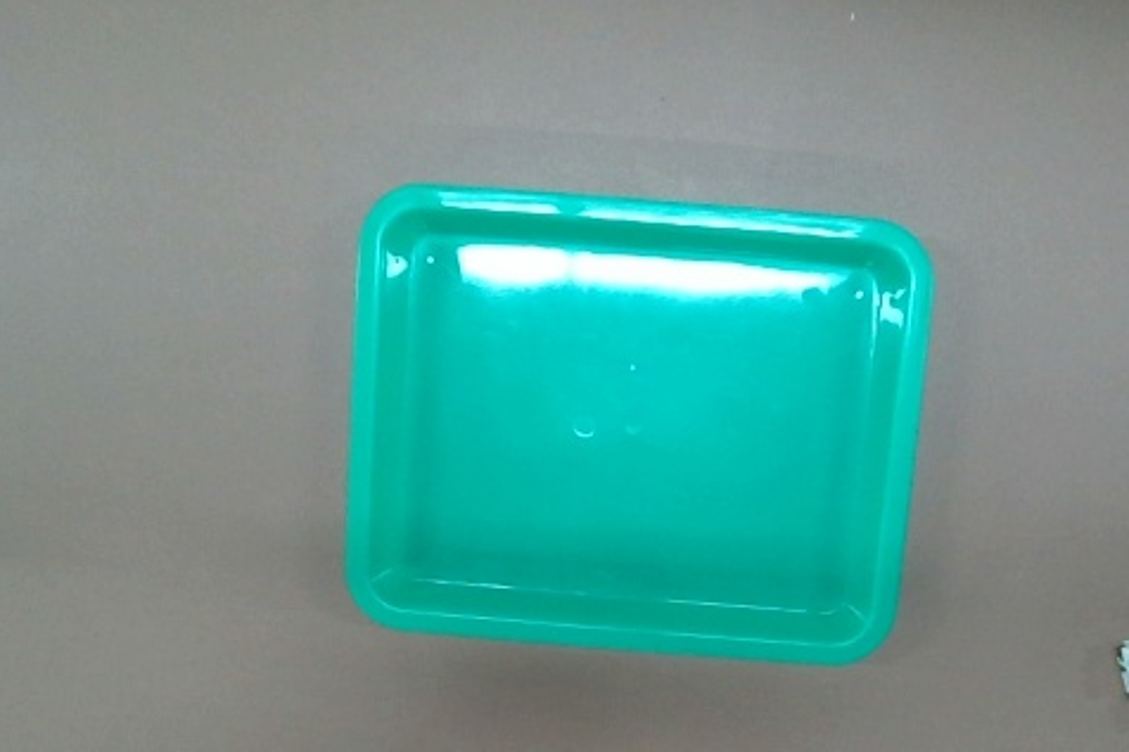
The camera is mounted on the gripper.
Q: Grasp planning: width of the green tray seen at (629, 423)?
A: The real width of the green tray seen at (629, 423) is roughly 33.4 centimeters.
